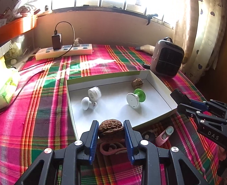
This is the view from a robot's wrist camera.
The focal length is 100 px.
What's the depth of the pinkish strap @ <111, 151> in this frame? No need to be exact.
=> 14 cm
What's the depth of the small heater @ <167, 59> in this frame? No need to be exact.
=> 30 cm
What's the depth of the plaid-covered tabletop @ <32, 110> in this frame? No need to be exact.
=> 17 cm
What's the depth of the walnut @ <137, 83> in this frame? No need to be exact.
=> 26 cm
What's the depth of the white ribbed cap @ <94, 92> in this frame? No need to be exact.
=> 21 cm
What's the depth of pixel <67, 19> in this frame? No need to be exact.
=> 41 cm
